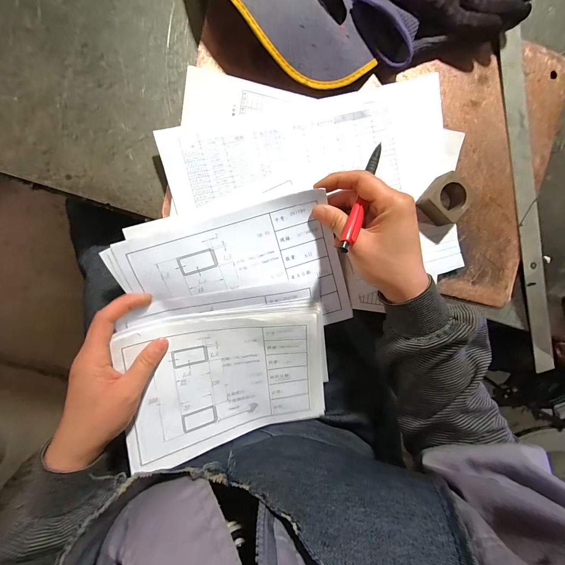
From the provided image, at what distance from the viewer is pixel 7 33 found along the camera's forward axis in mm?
239

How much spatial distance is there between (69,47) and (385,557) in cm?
46.0

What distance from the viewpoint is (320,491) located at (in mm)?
181

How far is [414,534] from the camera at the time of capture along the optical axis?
155mm

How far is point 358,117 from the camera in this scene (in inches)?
10.95

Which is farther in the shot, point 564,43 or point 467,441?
point 564,43

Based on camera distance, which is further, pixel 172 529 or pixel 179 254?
pixel 179 254

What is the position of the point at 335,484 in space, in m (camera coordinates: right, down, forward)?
(0.038, 0.144, 0.189)

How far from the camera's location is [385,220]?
0.730 feet

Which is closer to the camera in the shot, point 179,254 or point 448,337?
point 448,337

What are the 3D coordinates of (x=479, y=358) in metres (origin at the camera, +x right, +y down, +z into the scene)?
(0.188, 0.073, 0.253)

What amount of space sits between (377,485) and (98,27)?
0.463 meters

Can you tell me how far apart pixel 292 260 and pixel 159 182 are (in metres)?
0.157

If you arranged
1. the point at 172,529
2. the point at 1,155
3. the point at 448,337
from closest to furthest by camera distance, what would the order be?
1. the point at 172,529
2. the point at 448,337
3. the point at 1,155

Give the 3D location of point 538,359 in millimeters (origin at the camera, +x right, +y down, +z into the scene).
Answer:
(328, 98, 339)

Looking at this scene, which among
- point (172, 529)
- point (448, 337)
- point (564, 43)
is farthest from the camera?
point (564, 43)

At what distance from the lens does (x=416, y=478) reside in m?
0.204

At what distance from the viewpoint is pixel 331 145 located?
0.913 ft

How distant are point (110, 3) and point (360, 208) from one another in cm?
30.8

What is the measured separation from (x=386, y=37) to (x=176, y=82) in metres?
0.223

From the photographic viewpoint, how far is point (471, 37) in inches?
11.04

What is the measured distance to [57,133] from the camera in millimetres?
252

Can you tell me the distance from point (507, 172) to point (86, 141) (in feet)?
1.517
